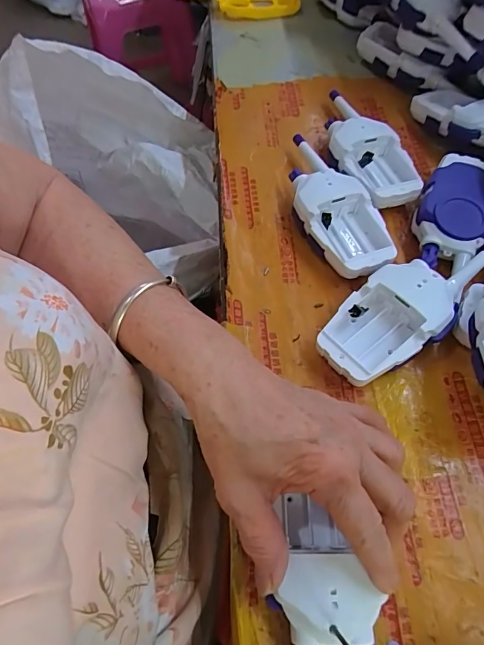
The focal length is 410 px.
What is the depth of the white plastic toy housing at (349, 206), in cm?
37.2
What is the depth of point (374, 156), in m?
0.389
